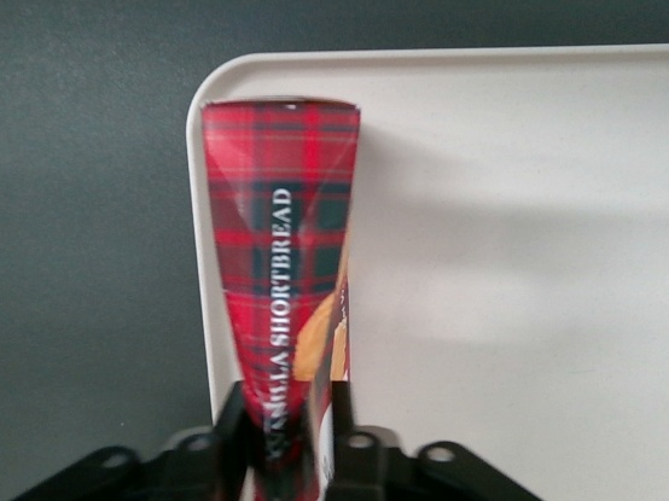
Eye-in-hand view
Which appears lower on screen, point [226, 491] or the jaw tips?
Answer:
point [226, 491]
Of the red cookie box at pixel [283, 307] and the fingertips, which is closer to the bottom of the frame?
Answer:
the fingertips
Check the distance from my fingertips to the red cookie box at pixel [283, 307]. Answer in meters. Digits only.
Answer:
0.058
